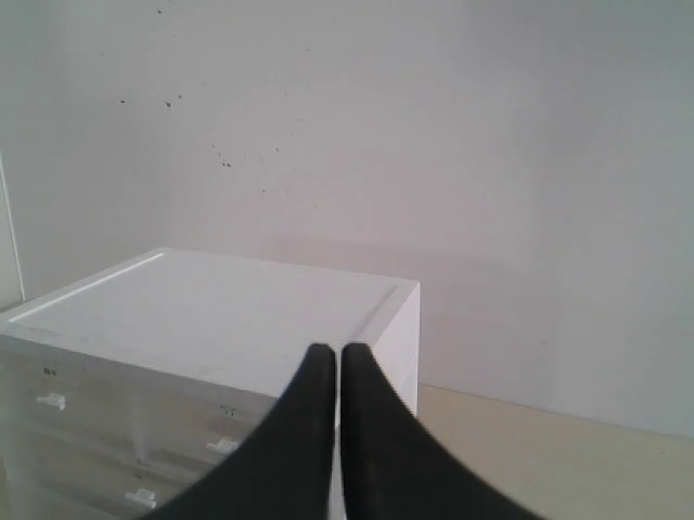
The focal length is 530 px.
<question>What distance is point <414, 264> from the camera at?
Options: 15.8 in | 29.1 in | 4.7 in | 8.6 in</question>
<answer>29.1 in</answer>
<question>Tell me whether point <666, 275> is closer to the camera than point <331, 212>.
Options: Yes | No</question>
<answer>Yes</answer>
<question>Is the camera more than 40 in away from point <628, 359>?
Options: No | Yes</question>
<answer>No</answer>
